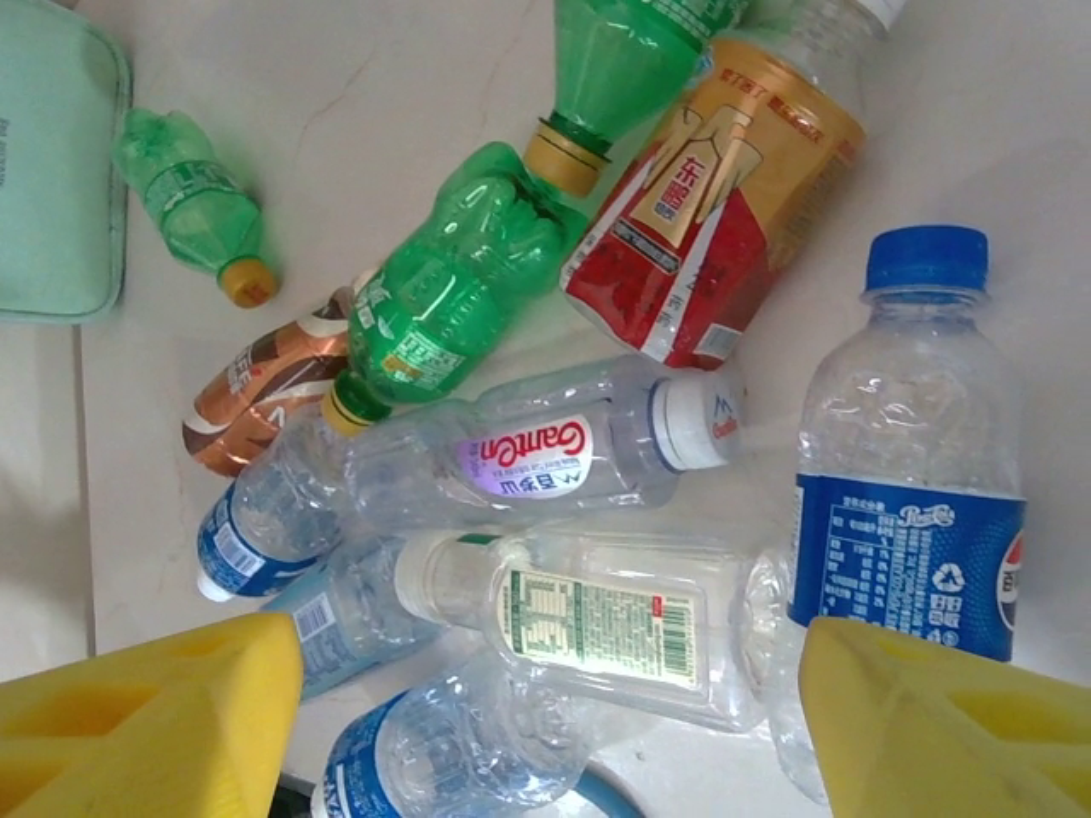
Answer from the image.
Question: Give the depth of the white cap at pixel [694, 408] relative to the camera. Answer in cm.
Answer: Roughly 21 centimeters from the viewpoint.

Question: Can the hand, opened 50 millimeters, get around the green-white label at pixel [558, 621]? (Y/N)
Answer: Y.

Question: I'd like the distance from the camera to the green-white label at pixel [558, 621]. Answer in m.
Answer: Roughly 0.22 meters from the viewpoint.

